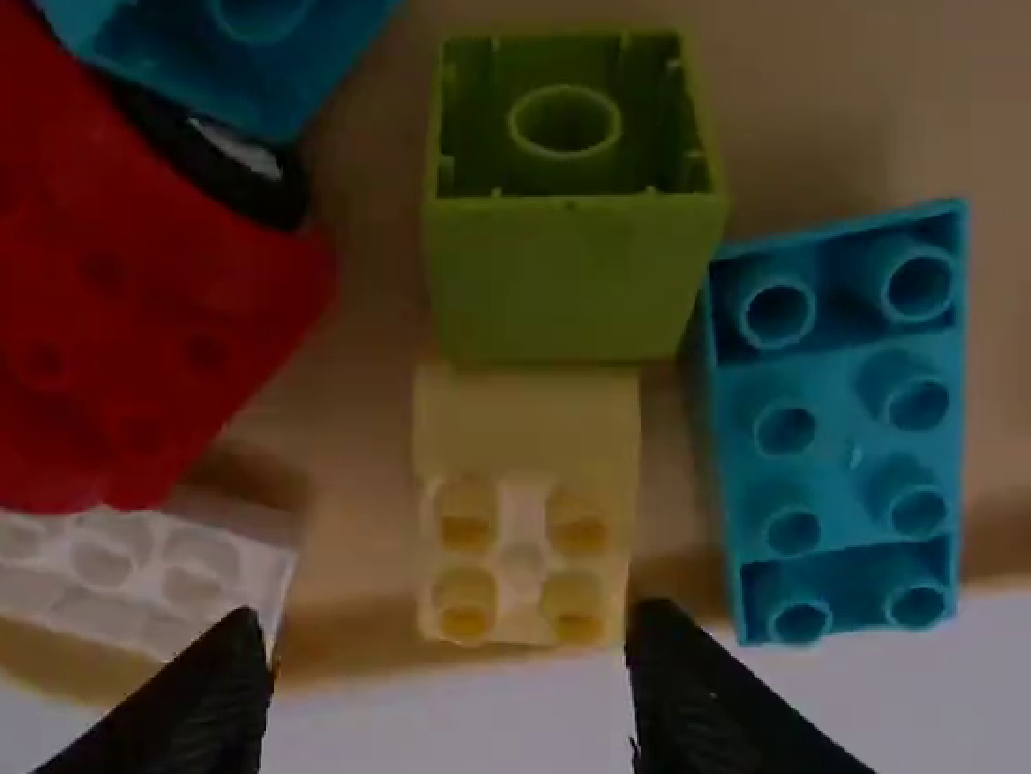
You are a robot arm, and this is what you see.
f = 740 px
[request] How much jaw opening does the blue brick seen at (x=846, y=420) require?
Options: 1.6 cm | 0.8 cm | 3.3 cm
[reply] 3.3 cm
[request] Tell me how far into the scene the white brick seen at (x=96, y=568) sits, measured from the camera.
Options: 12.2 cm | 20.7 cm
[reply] 12.2 cm
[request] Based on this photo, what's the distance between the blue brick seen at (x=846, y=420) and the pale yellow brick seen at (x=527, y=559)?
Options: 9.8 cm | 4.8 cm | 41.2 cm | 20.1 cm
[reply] 4.8 cm
